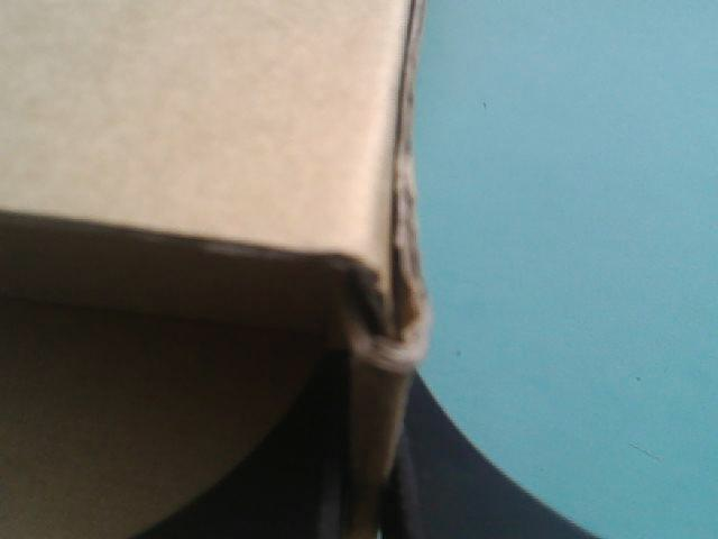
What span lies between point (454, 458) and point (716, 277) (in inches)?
10.11

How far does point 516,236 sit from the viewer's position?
0.29 m

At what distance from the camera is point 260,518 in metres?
0.06

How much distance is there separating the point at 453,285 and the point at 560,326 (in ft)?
0.17

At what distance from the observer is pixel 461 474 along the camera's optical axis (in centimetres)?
7.4

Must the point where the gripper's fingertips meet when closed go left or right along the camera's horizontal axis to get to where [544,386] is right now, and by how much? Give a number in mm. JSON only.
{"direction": "right", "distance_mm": 80}

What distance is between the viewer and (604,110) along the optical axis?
0.34m

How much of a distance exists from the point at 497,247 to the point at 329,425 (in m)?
0.21

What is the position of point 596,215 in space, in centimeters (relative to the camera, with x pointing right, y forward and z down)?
(12.7, 29.7, -1.5)

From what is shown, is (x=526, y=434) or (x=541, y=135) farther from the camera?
(x=541, y=135)

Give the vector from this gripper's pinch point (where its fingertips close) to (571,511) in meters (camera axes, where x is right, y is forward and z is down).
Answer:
(0.081, 0.093, 0.071)

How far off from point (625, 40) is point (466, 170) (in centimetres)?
17.2

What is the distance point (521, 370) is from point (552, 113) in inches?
6.74

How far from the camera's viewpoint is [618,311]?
0.867 ft

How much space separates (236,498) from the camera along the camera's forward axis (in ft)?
0.22

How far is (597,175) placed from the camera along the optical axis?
1.026 feet

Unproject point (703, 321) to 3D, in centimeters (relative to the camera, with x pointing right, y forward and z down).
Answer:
(16.2, 26.2, 3.7)

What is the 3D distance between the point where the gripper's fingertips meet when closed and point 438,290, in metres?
0.15

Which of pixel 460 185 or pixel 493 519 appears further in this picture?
pixel 460 185

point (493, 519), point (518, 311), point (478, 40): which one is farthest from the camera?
point (478, 40)

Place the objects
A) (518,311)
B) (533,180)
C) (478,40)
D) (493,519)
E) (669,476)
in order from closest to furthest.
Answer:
(493,519)
(669,476)
(518,311)
(533,180)
(478,40)

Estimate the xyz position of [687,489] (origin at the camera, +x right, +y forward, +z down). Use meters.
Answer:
(0.130, 0.220, 0.097)

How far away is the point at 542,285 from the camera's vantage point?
0.27 metres

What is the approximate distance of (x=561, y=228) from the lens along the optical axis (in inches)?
11.47

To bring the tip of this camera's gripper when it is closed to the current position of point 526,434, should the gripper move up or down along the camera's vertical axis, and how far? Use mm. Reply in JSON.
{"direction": "down", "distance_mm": 47}

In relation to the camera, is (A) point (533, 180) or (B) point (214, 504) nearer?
(B) point (214, 504)

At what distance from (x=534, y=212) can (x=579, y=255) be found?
0.106ft
